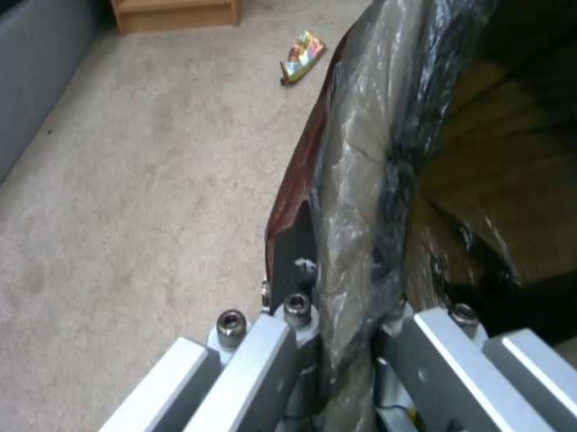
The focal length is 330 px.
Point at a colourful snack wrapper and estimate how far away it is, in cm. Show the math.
Location: (307, 48)
Opposite edges: (289, 53), (310, 68)
Apparent size = √((310 - 289)² + (68 - 53)²) = 26 px
Actual size ≈ 6.7 cm
Distance = focal length · actual size / apparent size = 330 · 6.7 / 26 = 85.0 cm
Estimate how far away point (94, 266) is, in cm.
55.1
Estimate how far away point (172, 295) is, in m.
0.51
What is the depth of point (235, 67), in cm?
91.5
